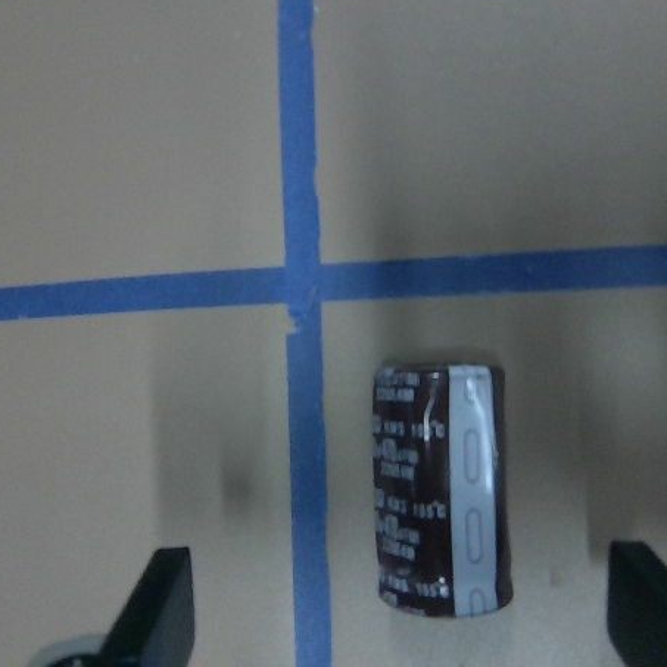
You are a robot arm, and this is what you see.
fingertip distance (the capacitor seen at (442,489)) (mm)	32
